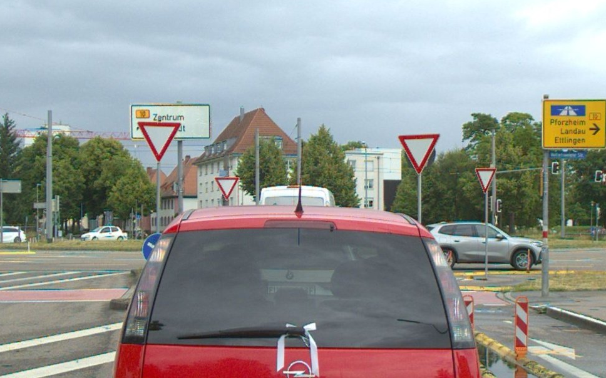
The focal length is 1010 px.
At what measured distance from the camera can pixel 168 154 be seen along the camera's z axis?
18.8m

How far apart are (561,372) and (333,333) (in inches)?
286

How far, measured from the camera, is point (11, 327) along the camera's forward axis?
16.3 m

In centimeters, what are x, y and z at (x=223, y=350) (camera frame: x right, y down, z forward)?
(-31, 60, 393)

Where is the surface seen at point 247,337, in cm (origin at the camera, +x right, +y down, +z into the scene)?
(-22, 55, 393)

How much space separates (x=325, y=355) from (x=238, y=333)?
35 centimetres

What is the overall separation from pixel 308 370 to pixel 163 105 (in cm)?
1968

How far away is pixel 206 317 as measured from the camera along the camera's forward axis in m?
3.90

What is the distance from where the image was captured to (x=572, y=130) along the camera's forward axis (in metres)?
23.4

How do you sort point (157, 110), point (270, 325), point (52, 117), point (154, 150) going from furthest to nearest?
point (52, 117), point (157, 110), point (154, 150), point (270, 325)

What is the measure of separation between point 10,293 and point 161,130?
8.51 metres

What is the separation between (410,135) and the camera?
19.5 meters

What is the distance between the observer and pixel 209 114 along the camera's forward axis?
2332 cm

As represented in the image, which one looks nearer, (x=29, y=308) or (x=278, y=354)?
(x=278, y=354)

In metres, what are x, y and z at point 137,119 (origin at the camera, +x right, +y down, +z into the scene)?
(-3.76, -1.50, 23.04)

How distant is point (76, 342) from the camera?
45.0 feet

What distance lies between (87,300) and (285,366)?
61.6 ft

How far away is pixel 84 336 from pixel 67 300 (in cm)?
787

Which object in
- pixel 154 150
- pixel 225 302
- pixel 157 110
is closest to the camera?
pixel 225 302

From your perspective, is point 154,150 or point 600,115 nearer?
point 154,150

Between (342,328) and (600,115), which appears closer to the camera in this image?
(342,328)

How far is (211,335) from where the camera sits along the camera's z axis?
12.8 feet

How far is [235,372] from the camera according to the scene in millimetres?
3898
